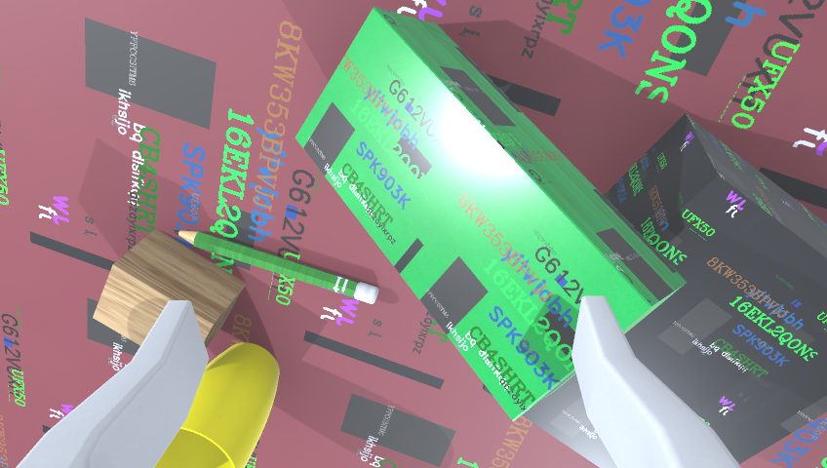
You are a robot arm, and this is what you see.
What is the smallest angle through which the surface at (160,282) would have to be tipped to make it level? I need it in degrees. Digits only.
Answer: 90
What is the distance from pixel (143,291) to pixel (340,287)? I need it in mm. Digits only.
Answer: 94
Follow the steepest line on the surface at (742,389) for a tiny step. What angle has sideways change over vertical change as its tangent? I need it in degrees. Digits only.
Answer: 90
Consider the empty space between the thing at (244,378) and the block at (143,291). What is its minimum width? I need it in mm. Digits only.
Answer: 5
